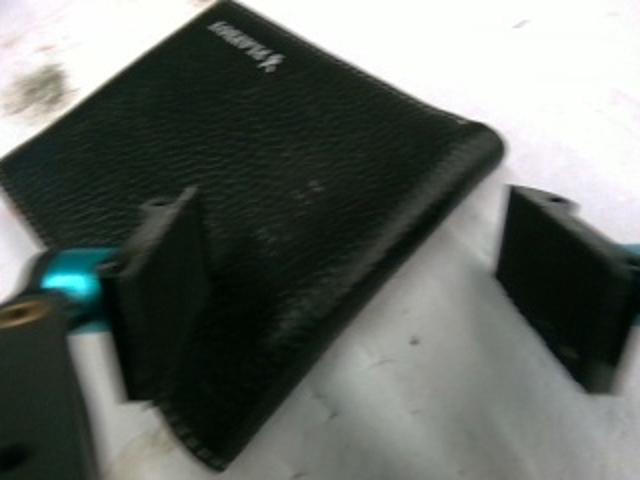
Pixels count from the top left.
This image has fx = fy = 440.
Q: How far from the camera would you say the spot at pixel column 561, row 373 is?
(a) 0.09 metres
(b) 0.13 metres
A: (a)
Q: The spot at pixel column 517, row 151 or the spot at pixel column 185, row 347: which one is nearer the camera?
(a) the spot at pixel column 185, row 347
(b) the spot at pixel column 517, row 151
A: (a)
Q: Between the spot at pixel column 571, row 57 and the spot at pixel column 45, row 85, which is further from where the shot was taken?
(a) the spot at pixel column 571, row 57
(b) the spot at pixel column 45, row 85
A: (b)
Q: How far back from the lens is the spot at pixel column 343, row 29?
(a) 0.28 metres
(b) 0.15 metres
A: (b)
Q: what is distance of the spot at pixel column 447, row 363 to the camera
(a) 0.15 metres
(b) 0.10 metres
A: (b)
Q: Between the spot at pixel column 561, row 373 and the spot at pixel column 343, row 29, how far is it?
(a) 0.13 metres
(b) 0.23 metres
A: (a)
